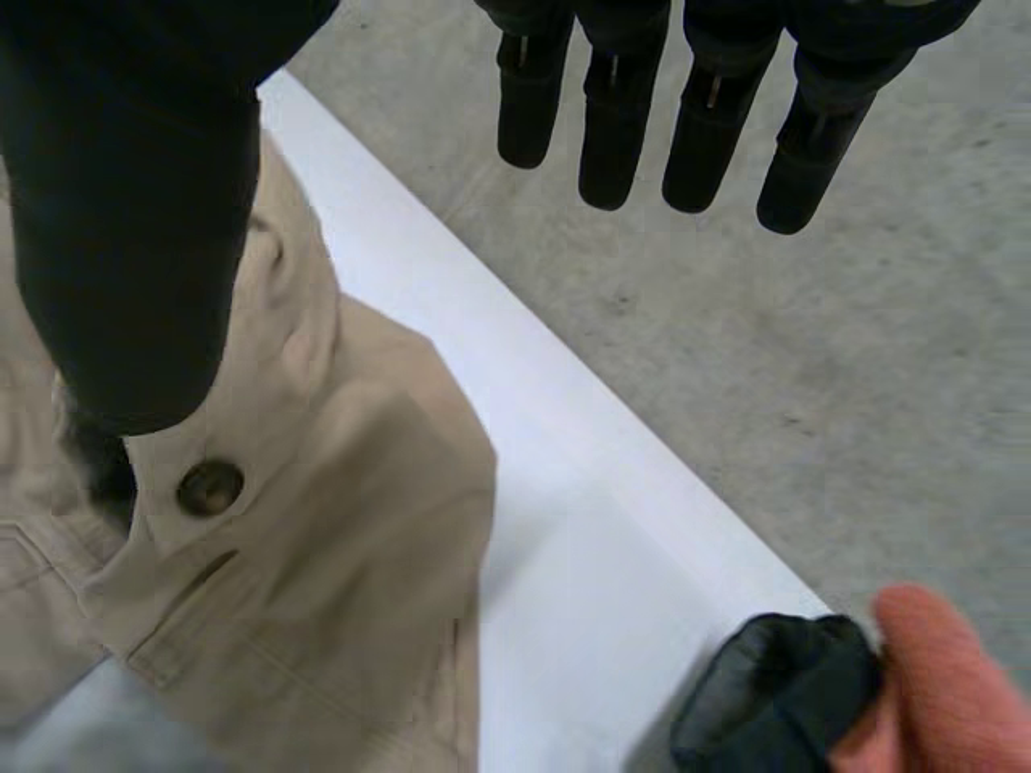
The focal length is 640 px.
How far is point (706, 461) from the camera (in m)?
0.65
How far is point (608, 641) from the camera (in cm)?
37.7
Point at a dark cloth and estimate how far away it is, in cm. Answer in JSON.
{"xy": [774, 715], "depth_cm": 25.4}
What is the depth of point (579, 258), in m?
0.66
